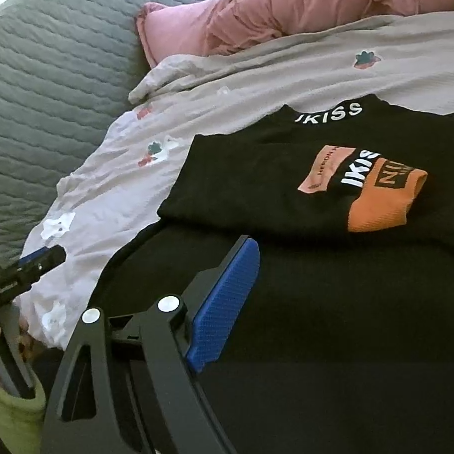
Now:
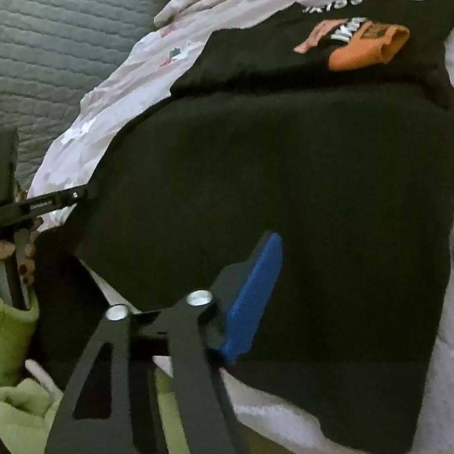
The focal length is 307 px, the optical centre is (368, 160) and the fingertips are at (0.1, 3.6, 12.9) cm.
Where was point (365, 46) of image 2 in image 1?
[384, 199]
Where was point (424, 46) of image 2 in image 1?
[448, 199]
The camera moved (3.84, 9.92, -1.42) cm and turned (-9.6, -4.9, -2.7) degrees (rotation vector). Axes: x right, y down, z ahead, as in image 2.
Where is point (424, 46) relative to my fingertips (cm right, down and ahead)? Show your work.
Match in image 1: (448, 199)
Lens distortion: too large to triangulate
Depth by eye ≈ 27.4 cm
Right of the camera ≈ 5.4 cm
Down from the camera ≈ -10.8 cm
From the fingertips = (right, down, depth) − fingertips = (5.4, -10.8, 27.4) − (0.1, 3.6, 12.9) = (5.3, -14.4, 14.5) cm
Would the fingertips close on that exact spot? no
